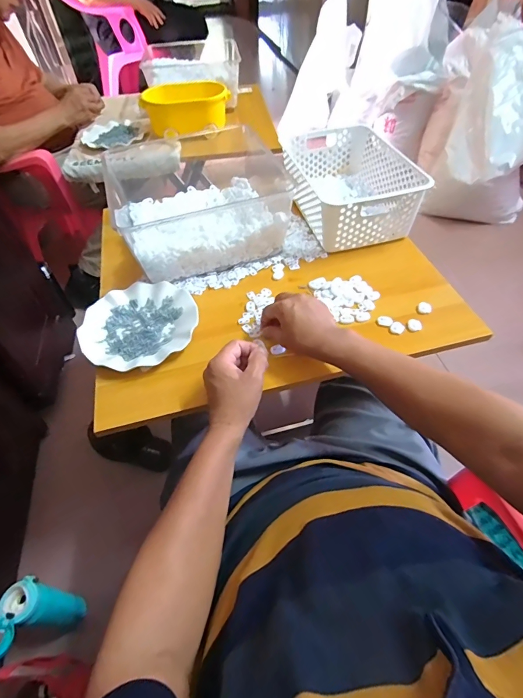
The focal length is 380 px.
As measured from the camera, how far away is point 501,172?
1353 mm

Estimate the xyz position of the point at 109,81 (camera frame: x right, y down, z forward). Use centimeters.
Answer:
(-91.9, -161.8, 226.7)

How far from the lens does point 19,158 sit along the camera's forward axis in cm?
107.3

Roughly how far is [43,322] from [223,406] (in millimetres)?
878

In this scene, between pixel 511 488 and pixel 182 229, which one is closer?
pixel 511 488

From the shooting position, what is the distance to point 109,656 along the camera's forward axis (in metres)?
0.292

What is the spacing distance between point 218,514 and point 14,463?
0.730m

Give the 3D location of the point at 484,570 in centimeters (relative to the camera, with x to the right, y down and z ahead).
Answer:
(17.2, 17.1, 29.1)

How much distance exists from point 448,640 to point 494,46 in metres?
1.870

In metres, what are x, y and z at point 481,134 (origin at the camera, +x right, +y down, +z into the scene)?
(0.811, -0.793, 1.377)

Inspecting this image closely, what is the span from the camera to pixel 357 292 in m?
0.642

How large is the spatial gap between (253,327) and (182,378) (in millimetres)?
141

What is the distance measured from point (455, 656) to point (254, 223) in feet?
2.042

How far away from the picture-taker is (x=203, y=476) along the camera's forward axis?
1.318ft

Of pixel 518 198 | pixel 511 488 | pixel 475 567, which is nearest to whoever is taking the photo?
pixel 475 567

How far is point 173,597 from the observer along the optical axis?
32.9 centimetres

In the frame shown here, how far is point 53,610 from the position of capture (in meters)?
0.689

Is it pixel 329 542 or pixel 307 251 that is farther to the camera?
pixel 307 251

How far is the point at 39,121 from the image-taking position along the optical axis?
1.092 metres

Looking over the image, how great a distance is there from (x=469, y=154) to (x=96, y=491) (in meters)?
1.699

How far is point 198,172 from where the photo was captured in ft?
4.583

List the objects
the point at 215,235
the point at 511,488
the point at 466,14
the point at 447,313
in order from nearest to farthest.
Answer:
the point at 511,488
the point at 447,313
the point at 215,235
the point at 466,14

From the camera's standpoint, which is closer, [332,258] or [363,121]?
[332,258]
